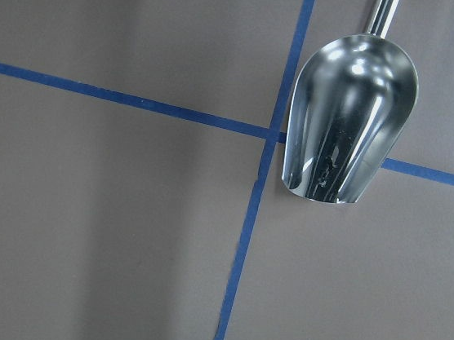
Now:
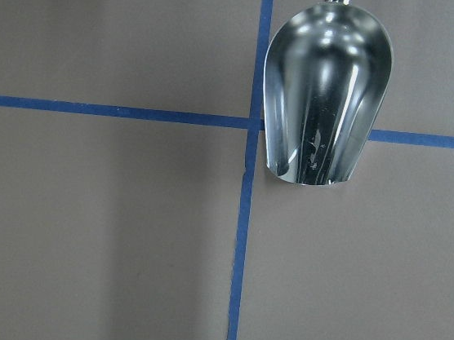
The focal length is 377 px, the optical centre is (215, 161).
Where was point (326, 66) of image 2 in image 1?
[352, 92]
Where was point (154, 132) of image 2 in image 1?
[174, 128]
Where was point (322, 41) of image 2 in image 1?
[353, 68]
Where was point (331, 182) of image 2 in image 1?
[338, 201]
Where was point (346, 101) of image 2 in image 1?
[365, 128]
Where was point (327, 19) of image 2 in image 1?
[361, 49]
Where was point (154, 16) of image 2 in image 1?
[191, 15]
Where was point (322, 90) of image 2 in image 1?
[345, 113]
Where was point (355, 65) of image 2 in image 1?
[379, 96]
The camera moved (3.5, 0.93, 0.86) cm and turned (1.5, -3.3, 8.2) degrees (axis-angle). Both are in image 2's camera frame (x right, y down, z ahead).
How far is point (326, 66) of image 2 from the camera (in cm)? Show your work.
Same point in image 1: (352, 92)
Lens distortion: small
Without the rotation = (352, 92) rotated by (-1.5, 3.3, -8.2) degrees = (365, 80)
Shift in x = 365 - 326 = 39 px
Pixels from centre = 365 - 215 = 150 px
Depth = (focal length * move right - pixels from centre * move ahead) / shift = (377 * 3.5 - 150 * 0.86) / 39 = (1319.5 - 129) / 39 = 1190.5 / 39 = 30.5 cm
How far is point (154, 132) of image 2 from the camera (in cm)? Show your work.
Same point in image 1: (174, 128)
Lens distortion: small
Without the rotation = (174, 128) rotated by (-1.5, 3.3, -8.2) degrees = (192, 143)
Shift in x = 192 - 154 = 38 px
Pixels from centre = 192 - 215 = -23 px
Depth = (focal length * move right - pixels from centre * move ahead) / shift = (377 * 3.5 - (-23) * 0.86) / 38 = (1319.5 - (-19.78)) / 38 = 1339.28 / 38 = 35.2 cm
